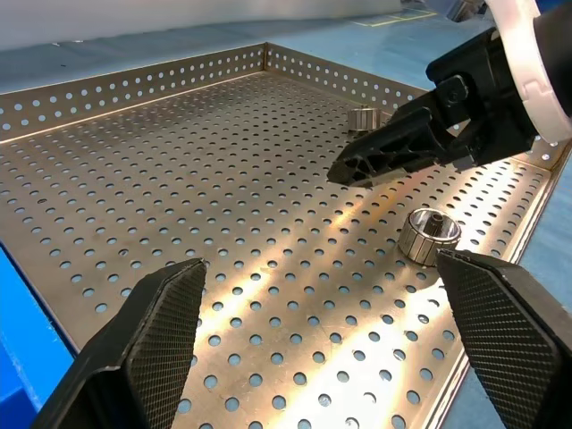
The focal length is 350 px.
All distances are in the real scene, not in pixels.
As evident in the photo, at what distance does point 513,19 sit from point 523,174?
0.257 metres

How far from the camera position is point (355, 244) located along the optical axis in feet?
0.830

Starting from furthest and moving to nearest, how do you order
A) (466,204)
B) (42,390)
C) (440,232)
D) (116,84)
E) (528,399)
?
1. (116,84)
2. (466,204)
3. (440,232)
4. (42,390)
5. (528,399)

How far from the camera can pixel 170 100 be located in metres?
0.422

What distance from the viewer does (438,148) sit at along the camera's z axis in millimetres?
177

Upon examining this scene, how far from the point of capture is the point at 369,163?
218 millimetres

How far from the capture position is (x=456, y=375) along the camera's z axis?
0.186 metres

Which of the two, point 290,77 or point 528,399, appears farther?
point 290,77

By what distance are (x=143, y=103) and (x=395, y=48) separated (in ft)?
1.720

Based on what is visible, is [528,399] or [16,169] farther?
[16,169]

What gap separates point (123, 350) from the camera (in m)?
0.061

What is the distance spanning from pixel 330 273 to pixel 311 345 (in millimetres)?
53

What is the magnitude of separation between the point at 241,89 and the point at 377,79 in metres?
0.176

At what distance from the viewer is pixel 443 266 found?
0.102 metres

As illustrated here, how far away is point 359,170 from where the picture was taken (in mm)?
230

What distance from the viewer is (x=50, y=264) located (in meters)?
0.219

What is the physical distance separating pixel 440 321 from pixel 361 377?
6.4 centimetres

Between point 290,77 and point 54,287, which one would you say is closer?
point 54,287

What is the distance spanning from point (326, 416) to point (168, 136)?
29.4cm

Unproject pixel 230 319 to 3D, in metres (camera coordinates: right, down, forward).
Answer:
(-0.031, 0.058, 0.199)

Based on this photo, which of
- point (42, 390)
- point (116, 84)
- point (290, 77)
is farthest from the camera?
point (290, 77)

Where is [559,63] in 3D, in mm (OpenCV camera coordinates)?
(108, -60, 137)

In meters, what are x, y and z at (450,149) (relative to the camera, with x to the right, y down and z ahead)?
(0.082, -0.034, 0.175)
